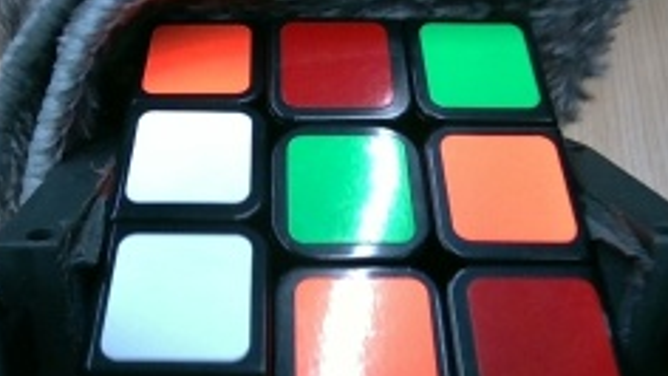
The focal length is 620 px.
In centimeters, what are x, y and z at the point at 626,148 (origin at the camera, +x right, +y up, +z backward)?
(9.9, 1.3, -21.7)

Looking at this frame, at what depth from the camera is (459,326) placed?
73 millimetres

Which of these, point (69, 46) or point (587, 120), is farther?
point (587, 120)

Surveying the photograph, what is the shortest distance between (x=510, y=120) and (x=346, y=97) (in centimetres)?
2.3

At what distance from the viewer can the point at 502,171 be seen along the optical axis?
85 millimetres

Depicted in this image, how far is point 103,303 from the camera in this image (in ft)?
0.230

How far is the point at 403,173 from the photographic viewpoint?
8.4cm

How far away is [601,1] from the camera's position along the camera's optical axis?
0.377ft

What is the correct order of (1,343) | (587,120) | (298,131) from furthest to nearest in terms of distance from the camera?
(587,120)
(298,131)
(1,343)

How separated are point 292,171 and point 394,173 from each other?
0.014 meters

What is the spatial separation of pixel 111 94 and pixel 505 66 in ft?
0.202

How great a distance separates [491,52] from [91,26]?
0.062m

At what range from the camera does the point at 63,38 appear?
0.329 ft

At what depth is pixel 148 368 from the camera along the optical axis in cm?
6.7

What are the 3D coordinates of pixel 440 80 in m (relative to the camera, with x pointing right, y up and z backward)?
(0.015, 0.016, -0.092)

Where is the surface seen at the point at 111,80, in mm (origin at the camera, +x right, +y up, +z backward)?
(-36, 17, -96)

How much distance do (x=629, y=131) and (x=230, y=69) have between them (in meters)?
0.175

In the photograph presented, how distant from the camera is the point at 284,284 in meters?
0.074

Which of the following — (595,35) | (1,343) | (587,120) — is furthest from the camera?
(587,120)

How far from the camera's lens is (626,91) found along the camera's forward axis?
9.09 inches

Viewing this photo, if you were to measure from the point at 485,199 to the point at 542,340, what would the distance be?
0.063 ft

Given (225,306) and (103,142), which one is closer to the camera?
(225,306)
